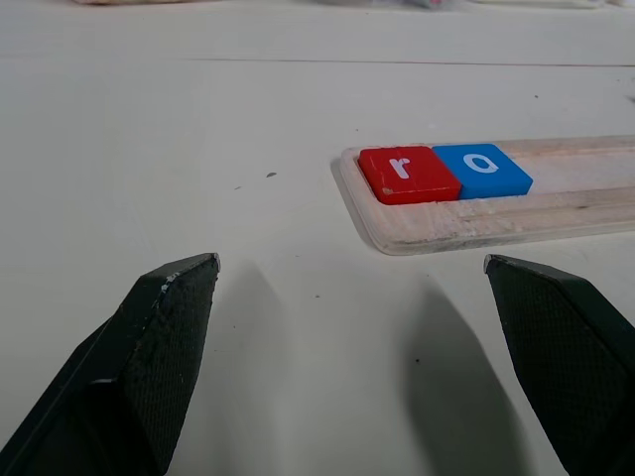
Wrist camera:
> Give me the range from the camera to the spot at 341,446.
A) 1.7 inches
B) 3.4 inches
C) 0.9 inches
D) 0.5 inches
B
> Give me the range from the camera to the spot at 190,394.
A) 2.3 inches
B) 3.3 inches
B
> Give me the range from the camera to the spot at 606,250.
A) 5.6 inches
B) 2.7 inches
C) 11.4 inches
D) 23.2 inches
A
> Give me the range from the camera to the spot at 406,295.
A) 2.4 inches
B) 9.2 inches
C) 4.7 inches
C
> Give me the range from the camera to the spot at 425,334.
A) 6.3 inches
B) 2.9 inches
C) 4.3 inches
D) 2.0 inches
C
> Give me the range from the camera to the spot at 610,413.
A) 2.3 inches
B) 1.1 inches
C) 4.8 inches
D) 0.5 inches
A
